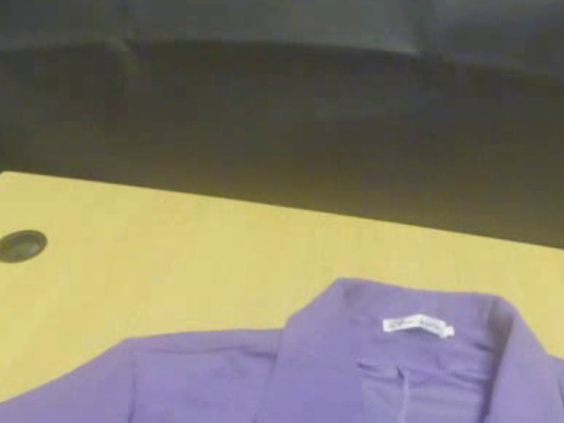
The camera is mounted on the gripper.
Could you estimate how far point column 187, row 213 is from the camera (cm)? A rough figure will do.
about 45 cm
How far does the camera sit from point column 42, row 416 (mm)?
about 212 mm
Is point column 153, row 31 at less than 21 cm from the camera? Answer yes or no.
no
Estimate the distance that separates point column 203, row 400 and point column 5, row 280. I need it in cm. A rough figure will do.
about 22 cm
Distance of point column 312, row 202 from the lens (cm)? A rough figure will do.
about 48 cm
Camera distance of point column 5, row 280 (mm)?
about 336 mm
